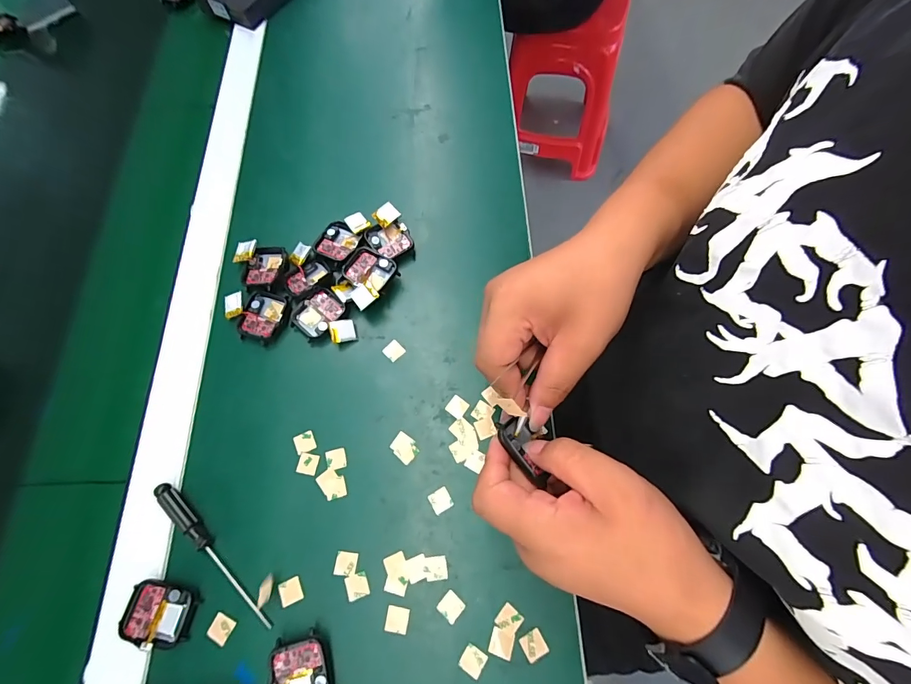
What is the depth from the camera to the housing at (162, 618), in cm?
28.0
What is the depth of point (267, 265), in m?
0.37
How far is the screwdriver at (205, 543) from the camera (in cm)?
29.0
